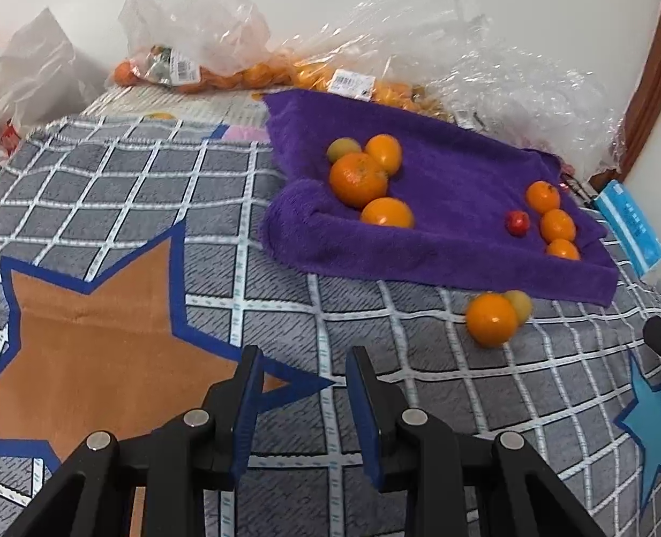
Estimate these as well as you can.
Question: What is the distance between the camera and the spot at pixel (315, 96) (m)?
Answer: about 0.293 metres

Question: Verify: the spot at pixel (546, 222) has smaller depth from the camera than the spot at pixel (470, 107).
Answer: yep

Question: Given the spot at pixel (483, 371) and the spot at pixel (214, 427), return the one farther from the camera.
Answer: the spot at pixel (483, 371)

